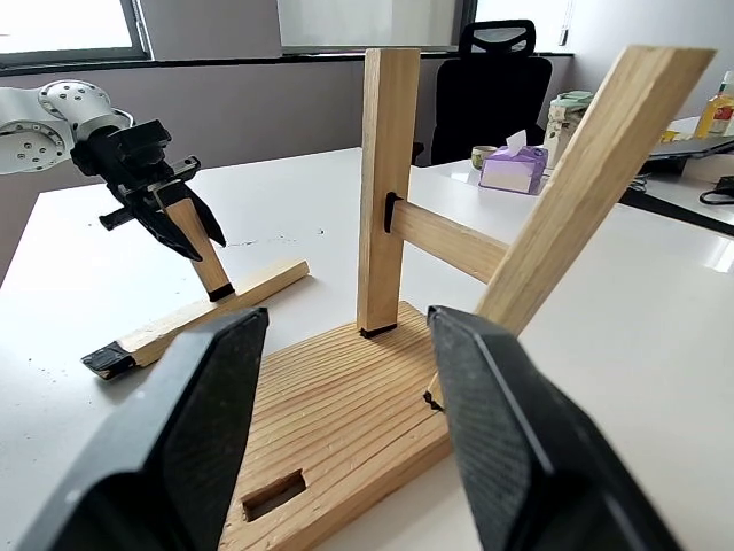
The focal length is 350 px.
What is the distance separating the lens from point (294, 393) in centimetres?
23.8

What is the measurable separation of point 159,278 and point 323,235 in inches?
8.43

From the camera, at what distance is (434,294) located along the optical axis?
0.381m

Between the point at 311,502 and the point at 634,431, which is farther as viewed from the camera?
the point at 634,431

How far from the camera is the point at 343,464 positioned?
0.651ft

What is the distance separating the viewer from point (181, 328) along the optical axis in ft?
1.050

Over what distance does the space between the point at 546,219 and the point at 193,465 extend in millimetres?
154

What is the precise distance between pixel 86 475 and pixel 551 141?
0.911 m

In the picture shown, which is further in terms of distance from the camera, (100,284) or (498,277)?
(100,284)

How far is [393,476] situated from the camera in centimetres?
20.2

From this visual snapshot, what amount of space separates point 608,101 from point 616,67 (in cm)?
1.1

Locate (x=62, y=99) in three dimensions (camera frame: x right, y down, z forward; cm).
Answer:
(-26.7, -17.5, 30.7)

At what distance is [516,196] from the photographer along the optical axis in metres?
0.626

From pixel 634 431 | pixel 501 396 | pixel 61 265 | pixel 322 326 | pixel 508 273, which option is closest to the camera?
pixel 501 396

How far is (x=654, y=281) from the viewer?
0.391m

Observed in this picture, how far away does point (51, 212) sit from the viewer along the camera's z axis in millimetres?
591

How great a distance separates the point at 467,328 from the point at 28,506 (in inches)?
11.13

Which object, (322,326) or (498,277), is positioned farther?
(322,326)

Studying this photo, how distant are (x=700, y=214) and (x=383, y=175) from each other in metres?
0.606

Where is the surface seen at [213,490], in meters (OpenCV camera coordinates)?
(-0.029, 0.039, 0.070)

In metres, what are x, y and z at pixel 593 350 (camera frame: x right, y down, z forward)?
(0.204, 0.049, 0.307)

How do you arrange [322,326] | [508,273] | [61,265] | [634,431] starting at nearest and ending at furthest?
[508,273] < [634,431] < [322,326] < [61,265]

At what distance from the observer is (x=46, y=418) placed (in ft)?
0.838
